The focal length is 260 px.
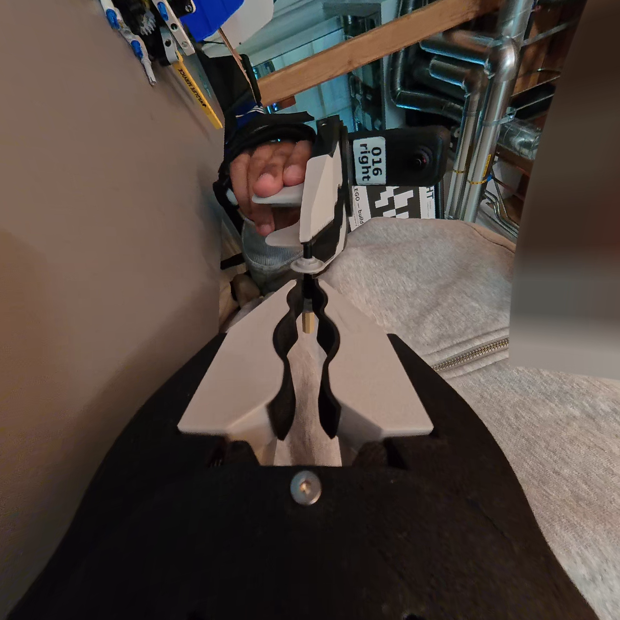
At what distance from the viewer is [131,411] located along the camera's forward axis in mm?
98

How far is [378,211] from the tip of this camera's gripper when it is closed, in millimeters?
728

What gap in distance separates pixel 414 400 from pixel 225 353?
6.0cm

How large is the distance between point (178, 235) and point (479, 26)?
3.731 meters

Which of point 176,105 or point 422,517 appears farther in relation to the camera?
point 176,105

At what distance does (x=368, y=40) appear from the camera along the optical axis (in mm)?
2187

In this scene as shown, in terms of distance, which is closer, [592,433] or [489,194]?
[592,433]

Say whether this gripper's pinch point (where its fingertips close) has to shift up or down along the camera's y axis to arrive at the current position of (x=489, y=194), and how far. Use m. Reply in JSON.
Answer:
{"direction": "up", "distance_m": 1.306}

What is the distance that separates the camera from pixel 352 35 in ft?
14.084

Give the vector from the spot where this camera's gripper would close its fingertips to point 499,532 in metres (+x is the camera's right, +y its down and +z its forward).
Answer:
(0.032, 0.053, -0.108)

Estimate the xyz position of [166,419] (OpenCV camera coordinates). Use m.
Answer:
(-0.037, 0.028, 0.066)

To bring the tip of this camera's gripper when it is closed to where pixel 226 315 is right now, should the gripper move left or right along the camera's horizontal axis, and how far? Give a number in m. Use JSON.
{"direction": "left", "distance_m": 0.069}

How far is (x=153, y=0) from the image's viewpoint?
0.190 meters

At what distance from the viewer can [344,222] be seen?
21.9cm

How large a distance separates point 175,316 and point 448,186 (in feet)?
11.835

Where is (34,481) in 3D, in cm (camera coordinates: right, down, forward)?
(-6.9, 4.3, 6.5)

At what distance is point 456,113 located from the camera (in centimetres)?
272.9

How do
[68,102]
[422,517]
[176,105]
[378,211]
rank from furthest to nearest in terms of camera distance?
1. [378,211]
2. [176,105]
3. [68,102]
4. [422,517]

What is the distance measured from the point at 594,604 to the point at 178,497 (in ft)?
0.670

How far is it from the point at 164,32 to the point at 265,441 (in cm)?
32.0

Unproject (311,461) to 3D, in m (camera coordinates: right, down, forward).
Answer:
(0.001, 0.088, 0.152)

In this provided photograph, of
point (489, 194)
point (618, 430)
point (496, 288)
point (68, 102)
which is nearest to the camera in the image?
point (68, 102)

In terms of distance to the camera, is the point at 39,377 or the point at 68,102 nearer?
the point at 39,377

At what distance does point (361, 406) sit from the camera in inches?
2.76

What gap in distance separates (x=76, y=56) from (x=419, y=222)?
0.324m

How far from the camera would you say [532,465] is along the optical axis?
0.523ft

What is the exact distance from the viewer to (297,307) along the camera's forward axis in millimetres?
120
